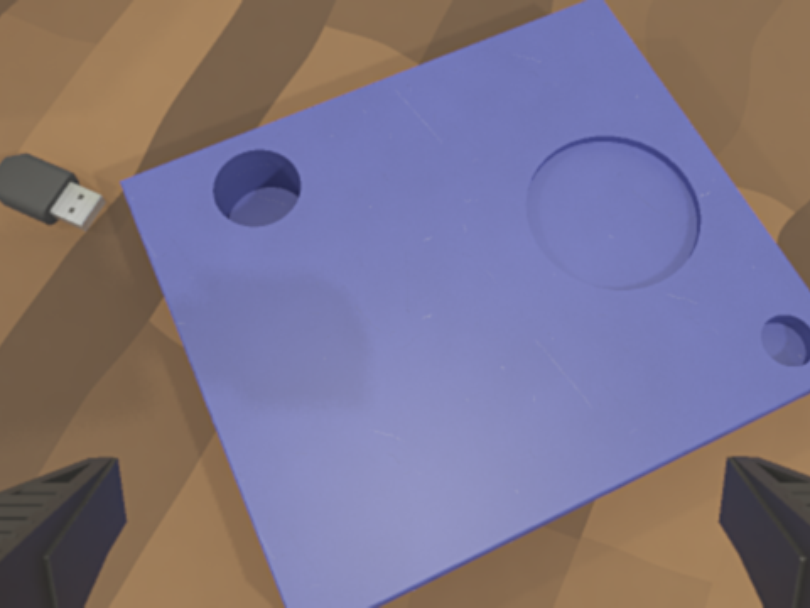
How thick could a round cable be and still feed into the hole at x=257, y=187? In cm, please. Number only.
2.6
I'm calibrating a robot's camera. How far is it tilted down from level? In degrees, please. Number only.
68
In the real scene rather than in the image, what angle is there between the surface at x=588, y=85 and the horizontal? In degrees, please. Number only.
0
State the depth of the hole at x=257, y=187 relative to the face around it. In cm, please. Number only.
2.3
